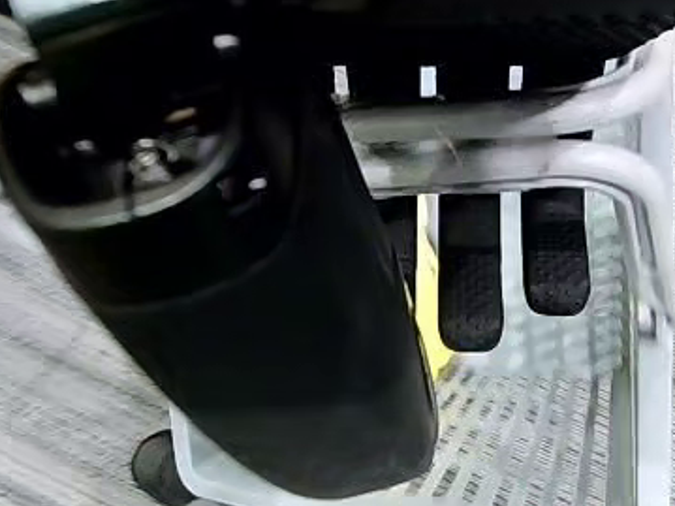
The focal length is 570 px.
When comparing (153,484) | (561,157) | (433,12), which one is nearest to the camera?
(433,12)

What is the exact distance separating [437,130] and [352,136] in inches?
0.65

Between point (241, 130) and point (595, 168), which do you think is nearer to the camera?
point (241, 130)

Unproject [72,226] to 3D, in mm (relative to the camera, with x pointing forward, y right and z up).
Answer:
(51, -21, 2)

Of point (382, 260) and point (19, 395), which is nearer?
point (382, 260)

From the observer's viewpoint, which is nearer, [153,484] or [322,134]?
[322,134]

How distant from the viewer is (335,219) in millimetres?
62

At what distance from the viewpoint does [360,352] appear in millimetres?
73

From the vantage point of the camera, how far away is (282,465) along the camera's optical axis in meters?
0.083

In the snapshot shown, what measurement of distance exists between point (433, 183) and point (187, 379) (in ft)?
0.189

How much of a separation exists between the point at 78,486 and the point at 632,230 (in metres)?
0.634

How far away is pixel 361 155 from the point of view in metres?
0.108

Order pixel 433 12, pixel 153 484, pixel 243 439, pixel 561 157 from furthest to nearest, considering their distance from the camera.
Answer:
pixel 153 484 > pixel 561 157 > pixel 243 439 > pixel 433 12

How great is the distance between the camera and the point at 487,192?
10.6 cm

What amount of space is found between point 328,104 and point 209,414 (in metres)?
0.039

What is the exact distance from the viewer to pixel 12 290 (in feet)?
2.161

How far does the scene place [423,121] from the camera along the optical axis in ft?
0.332

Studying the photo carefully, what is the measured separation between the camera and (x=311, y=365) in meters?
0.070

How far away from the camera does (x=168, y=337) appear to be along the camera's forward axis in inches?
2.34

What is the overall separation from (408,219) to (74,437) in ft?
1.998

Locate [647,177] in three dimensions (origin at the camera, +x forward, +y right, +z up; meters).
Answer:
(0.099, 0.058, 0.014)

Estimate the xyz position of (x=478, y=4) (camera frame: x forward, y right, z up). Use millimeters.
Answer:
(51, 13, 23)

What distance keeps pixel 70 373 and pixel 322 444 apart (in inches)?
24.61
